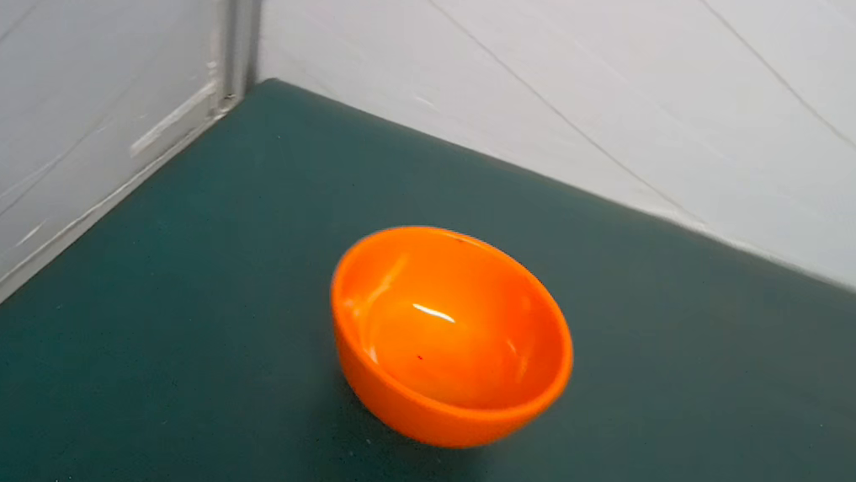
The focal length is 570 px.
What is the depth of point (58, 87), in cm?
33.1
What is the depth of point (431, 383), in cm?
28.0
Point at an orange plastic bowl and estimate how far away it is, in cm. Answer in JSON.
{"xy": [452, 325], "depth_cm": 29.8}
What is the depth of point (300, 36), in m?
0.467
